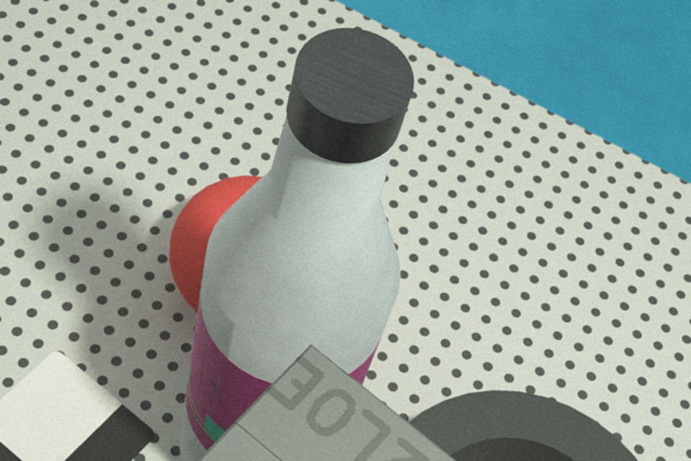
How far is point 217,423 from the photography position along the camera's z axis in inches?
17.76

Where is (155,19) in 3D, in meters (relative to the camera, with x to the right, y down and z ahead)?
(-0.089, -0.099, 0.627)

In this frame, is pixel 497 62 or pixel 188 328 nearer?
pixel 188 328

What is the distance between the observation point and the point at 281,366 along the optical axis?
0.399 meters

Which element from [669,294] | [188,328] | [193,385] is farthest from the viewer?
[669,294]

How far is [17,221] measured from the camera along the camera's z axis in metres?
0.557

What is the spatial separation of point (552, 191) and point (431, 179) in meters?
0.057

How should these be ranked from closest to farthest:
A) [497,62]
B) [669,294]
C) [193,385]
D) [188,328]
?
1. [193,385]
2. [188,328]
3. [669,294]
4. [497,62]

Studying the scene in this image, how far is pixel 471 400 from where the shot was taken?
1.617 ft

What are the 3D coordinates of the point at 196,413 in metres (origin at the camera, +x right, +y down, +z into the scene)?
(-0.052, 0.063, 0.463)

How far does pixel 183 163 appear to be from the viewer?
0.586m

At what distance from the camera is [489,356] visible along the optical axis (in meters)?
0.560

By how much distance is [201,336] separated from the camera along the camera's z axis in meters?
0.426

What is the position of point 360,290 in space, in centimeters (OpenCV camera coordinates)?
(0.4, 1.7, 38.3)

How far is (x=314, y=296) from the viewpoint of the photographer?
378 millimetres

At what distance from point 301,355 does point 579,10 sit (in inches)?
58.85

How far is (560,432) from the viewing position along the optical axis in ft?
1.614

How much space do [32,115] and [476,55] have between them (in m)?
1.140

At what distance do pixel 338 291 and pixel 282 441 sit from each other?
0.263ft

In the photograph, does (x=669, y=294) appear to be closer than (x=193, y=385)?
No

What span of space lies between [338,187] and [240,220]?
1.92 inches

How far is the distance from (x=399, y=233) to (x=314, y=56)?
0.855ft
